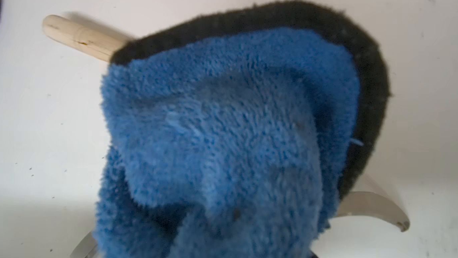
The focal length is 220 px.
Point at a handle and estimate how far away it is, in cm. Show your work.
Location: (65, 31)
Edges: (80, 50), (87, 27)
Apparent span = sqrt((87 - 80)**2 + (50 - 27)**2) = 24 px
Physical span ~ 2.4 cm
Depth = focal length * physical span / apparent span = 220 * 2.4 / 24 = 22.0 cm
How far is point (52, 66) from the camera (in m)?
0.25
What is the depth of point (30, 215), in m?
0.22
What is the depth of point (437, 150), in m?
0.18
